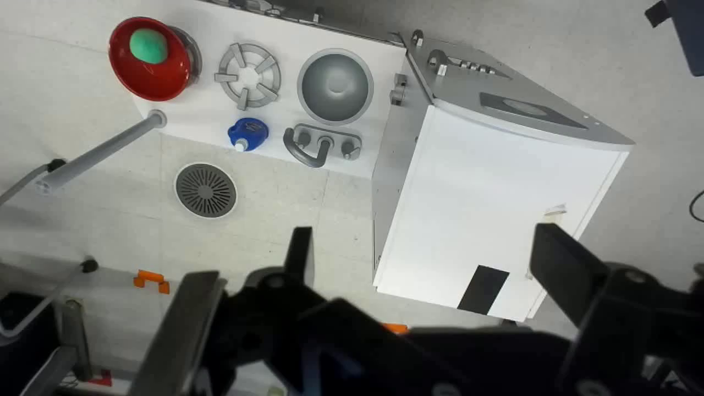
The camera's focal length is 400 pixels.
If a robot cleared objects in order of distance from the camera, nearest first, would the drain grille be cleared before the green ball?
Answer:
No
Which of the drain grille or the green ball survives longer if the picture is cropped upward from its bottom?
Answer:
The green ball
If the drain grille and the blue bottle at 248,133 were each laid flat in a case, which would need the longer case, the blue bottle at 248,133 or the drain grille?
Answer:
The drain grille
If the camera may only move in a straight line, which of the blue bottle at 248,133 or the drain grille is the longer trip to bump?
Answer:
The drain grille
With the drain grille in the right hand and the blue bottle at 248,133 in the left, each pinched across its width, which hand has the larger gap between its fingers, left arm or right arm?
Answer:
Right arm
